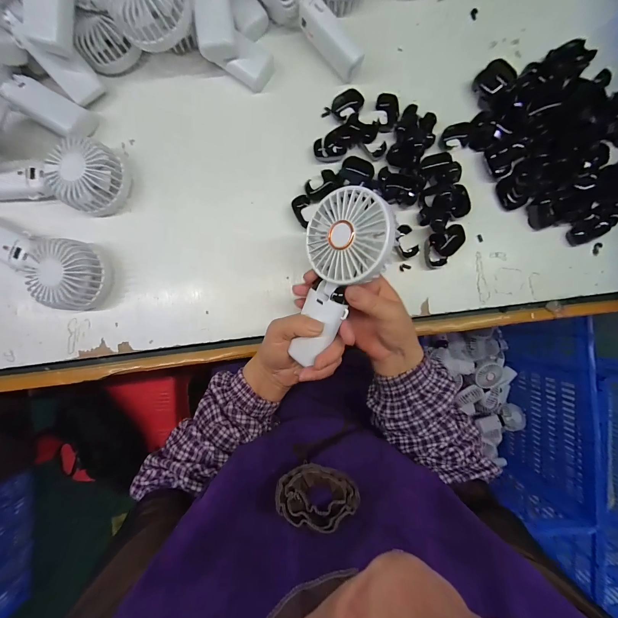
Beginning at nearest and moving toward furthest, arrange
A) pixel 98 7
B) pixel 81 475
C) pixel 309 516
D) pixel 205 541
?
pixel 205 541 < pixel 309 516 < pixel 98 7 < pixel 81 475

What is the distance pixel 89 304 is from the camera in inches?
14.23

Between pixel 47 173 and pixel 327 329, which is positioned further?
pixel 47 173

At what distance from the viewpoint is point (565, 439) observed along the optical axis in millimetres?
895

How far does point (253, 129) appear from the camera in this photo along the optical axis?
39.2 centimetres

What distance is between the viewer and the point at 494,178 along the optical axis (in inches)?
15.08

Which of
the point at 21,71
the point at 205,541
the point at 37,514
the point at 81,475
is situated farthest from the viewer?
the point at 37,514

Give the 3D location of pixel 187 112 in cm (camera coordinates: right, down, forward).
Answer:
(-16.6, -26.7, 39.2)

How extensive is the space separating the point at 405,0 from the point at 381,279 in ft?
1.287

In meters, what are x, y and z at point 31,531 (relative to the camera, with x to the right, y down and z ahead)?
(-1.153, 0.924, 1.196)

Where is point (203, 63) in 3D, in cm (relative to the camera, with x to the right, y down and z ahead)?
(-14.3, -33.4, 39.2)

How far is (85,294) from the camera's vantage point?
351 mm

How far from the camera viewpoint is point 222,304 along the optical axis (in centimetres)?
38.8

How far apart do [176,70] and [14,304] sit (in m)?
0.384

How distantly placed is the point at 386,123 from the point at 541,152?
197 millimetres

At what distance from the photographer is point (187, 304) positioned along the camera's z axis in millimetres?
386

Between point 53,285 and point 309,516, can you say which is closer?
point 309,516

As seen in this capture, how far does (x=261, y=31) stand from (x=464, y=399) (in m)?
1.037

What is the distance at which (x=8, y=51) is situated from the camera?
33.1cm

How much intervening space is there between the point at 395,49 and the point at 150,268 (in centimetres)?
44.7

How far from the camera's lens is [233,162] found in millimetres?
391

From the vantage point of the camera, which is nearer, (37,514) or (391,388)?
(391,388)

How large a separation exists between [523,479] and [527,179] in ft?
3.825
